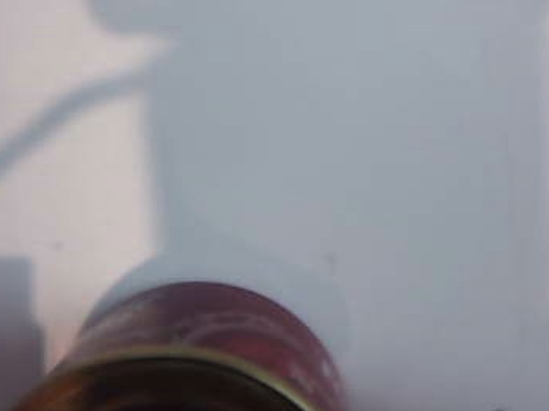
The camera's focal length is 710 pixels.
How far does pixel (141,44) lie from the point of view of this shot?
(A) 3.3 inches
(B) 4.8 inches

(B)

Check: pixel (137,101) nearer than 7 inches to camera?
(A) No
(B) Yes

(B)

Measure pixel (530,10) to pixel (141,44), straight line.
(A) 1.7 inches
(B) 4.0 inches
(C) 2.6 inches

(C)

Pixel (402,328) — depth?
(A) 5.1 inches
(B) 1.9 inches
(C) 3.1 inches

(A)

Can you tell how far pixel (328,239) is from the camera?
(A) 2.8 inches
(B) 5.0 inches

(B)

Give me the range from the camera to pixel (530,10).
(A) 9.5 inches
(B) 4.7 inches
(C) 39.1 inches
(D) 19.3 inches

(B)

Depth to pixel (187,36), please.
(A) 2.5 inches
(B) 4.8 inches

(B)

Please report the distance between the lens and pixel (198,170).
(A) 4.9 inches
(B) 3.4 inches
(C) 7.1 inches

(A)

